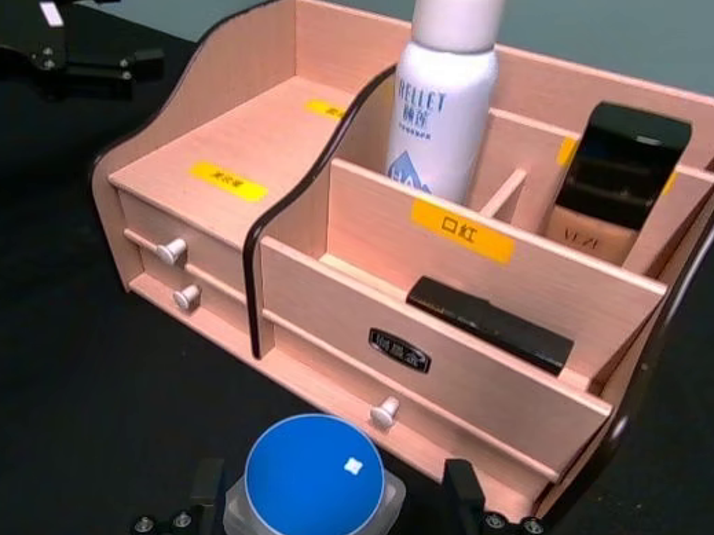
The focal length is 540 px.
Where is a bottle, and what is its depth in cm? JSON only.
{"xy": [447, 68], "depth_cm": 21.9}
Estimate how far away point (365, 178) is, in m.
0.263
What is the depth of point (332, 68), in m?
0.371
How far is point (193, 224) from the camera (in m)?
0.273
